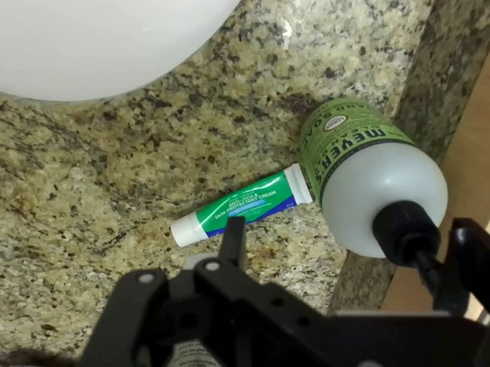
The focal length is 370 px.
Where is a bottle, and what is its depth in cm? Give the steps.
Pixel: (376, 179)
Endpoints: (330, 229), (411, 141)
Apparent span = √((411 - 330)² + (229 - 141)²) = 120 px
Real span ≈ 6.2 cm
Distance = focal length · real span / apparent span = 370 · 6.2 / 120 = 19.1 cm
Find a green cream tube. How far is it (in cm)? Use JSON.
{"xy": [278, 191], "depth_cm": 30.6}
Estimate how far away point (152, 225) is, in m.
0.319
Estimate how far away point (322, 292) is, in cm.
37.8
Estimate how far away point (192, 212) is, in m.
0.306
